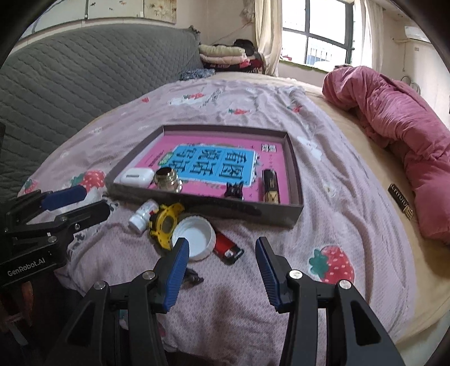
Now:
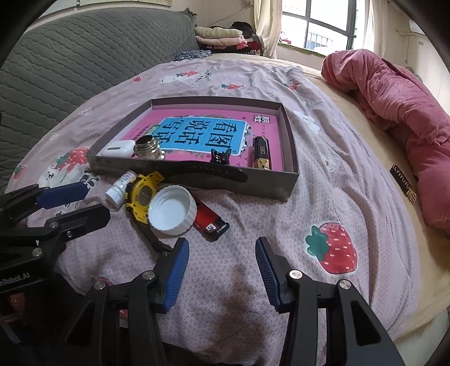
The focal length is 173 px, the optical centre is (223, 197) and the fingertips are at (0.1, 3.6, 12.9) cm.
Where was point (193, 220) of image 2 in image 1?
[213, 247]
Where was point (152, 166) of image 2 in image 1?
[173, 198]
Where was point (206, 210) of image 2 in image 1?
[223, 238]
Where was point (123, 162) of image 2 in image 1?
[144, 191]
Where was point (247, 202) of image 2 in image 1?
[258, 230]
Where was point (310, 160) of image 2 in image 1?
[313, 189]
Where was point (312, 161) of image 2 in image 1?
[315, 189]
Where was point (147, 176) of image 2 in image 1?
[169, 207]
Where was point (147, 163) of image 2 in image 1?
[168, 194]
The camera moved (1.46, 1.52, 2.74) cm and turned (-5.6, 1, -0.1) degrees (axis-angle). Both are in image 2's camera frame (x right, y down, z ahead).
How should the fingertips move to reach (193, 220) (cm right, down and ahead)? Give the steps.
Match in image 1: (213, 247)
Lens distortion: small
Without the rotation = (213, 247) rotated by (5.6, -1, 0.1) degrees = (210, 229)
Parallax in x = 210 - 193 = 17 px
Pixels from centre = 210 - 223 = -13 px
Depth = (focal length * move right - pixels from centre * move ahead) / parallax = (173 * 1.46 - (-13) * 2.74) / 17 = (252.58 - (-35.62)) / 17 = 288.2 / 17 = 17.0 cm
Right of the camera = (x - centre x) * depth / focal length = (193 - 223) * 17.0 / 173 = -2.9 cm
Down from the camera = (y - centre y) * depth / focal length = (220 - 197) * 17.0 / 173 = 2.3 cm
Offset = (right, down, depth) - fingertips = (-2.9, 2.3, 17.0) - (0.1, 3.6, 12.9) = (-3.0, -1.3, 4.1) cm
Would the fingertips close on that exact spot? no
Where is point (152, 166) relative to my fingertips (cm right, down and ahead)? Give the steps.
Match in image 1: (173, 198)
Lens distortion: too large to triangulate
Estimated depth ~ 18.5 cm
Right of the camera ~ -8.2 cm
Down from the camera ~ -3.5 cm
Offset = (right, down, depth) - fingertips = (-8.2, -3.5, 18.5) - (0.1, 3.6, 12.9) = (-8.3, -7.1, 5.6) cm
Would the fingertips close on that exact spot? no
